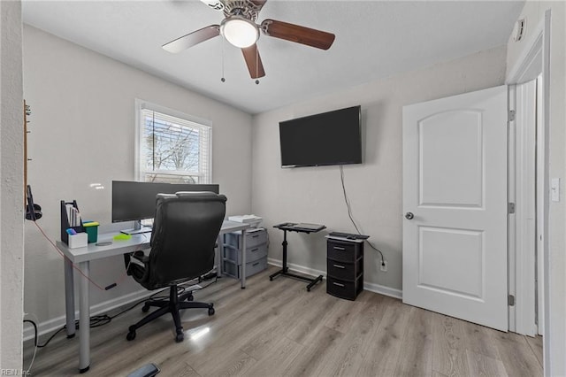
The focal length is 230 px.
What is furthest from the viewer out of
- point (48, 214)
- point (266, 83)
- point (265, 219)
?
point (265, 219)

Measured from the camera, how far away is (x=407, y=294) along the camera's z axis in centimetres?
238

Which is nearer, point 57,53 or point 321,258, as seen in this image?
point 57,53

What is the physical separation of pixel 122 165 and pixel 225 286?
5.79 ft

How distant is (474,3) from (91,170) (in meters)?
3.35

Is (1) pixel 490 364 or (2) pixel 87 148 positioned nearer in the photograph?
(1) pixel 490 364

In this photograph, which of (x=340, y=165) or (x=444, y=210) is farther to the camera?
(x=340, y=165)

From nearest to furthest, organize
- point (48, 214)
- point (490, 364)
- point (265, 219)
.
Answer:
point (490, 364) < point (48, 214) < point (265, 219)

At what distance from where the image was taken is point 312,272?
10.5 ft

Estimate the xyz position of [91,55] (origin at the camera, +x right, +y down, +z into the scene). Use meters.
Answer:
(-1.78, -1.24, 2.15)

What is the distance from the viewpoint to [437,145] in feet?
7.31

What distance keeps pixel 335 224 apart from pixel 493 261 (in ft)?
5.03

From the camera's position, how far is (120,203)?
6.90 feet

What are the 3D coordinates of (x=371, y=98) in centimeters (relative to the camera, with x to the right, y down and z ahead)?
(106, -107, 275)

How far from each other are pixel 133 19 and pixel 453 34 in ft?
8.40

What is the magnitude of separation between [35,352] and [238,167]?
273cm

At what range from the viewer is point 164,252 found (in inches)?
67.6

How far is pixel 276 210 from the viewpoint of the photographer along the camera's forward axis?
3617mm

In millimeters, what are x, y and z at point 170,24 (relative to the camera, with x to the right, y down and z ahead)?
(-880, -1281, 1807)

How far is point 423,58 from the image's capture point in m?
2.28

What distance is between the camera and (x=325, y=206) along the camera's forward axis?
3.12 metres

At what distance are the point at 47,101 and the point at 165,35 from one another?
1.12m

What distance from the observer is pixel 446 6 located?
1.63 meters
